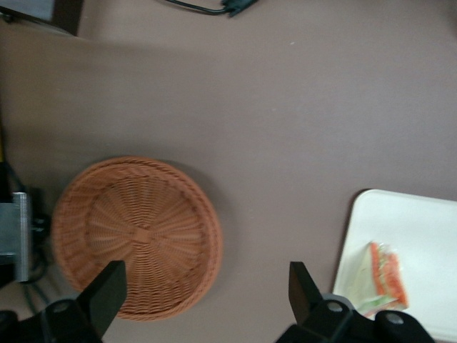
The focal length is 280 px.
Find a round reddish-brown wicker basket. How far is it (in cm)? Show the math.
Position in the image: (133, 210)
Opposite edges: (65, 189), (211, 283)
Size in the image = sqrt((211 - 65)^2 + (283 - 189)^2) = 174 px
Physical size: about 28.9 cm
Distance = focal length * physical size / size in the image = 280 * 28.9 / 174 = 46.5 cm
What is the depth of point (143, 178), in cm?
49.1
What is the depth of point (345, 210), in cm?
50.2
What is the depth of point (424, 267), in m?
0.511
